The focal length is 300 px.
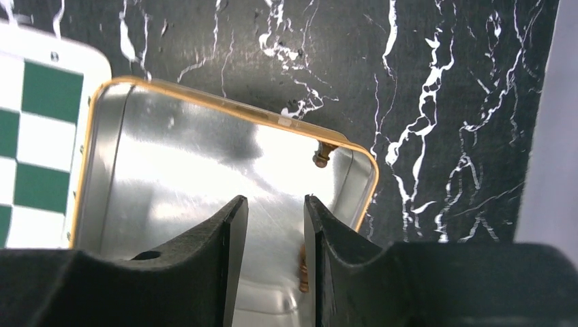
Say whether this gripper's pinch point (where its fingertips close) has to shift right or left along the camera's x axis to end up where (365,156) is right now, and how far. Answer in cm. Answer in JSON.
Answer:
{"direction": "right", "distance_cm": 6.3}

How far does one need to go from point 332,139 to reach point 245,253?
135 mm

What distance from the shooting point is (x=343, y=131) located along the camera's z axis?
0.25 m

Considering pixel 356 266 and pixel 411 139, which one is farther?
pixel 411 139

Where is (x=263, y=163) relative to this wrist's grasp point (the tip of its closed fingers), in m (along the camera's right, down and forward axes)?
(-0.013, -0.020, 0.091)

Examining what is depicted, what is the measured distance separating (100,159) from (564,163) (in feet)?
1.30

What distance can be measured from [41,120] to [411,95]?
0.28m

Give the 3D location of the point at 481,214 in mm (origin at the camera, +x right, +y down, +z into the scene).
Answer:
(190, 48, 290)

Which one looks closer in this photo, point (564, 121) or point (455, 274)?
point (455, 274)

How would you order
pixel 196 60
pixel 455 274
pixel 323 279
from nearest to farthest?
1. pixel 455 274
2. pixel 323 279
3. pixel 196 60

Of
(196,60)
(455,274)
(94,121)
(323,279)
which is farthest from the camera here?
(196,60)

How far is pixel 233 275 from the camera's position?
0.11 metres

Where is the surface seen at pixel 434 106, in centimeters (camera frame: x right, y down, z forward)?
(12.4, -5.2, 25.3)

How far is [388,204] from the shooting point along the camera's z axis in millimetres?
272

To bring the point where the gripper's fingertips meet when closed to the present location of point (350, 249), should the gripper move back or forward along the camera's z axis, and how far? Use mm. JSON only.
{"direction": "back", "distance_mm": 72}

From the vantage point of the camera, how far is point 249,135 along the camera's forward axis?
0.765 feet

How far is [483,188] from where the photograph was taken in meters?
0.28

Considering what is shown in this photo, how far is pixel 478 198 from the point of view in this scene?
284mm

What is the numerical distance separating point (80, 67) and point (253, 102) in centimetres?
12.3

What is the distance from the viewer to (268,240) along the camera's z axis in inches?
10.25

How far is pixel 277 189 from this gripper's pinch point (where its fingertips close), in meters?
0.10

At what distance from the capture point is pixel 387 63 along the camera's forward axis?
0.778ft

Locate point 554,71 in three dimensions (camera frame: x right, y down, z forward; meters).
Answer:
(0.235, -0.084, 0.260)

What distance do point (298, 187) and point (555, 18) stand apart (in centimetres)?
25.9

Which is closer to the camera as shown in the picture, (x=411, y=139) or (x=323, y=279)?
(x=323, y=279)

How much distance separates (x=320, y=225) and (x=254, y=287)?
20.0 cm

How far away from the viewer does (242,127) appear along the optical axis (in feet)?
0.76
